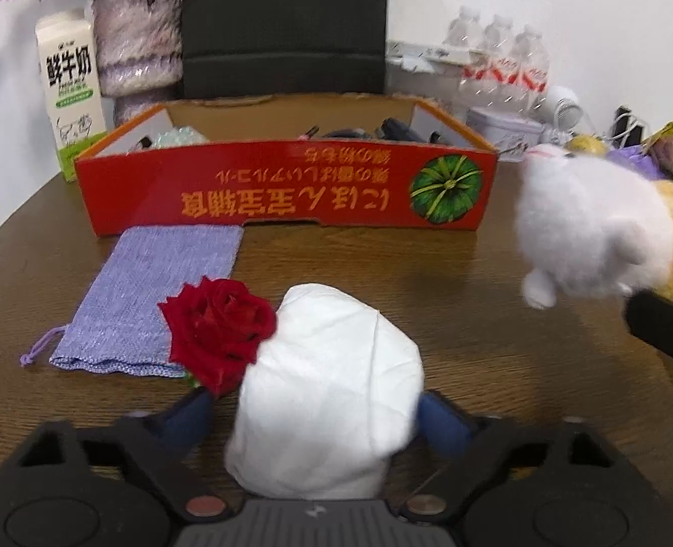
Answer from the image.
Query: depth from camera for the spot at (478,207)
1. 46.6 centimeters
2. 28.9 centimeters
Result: 2
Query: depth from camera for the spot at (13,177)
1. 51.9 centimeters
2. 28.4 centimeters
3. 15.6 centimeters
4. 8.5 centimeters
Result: 1
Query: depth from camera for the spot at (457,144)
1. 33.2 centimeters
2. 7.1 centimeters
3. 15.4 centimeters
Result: 1
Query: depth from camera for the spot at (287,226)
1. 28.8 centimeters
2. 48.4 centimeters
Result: 1
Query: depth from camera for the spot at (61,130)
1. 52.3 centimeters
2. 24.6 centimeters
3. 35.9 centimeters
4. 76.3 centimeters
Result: 3
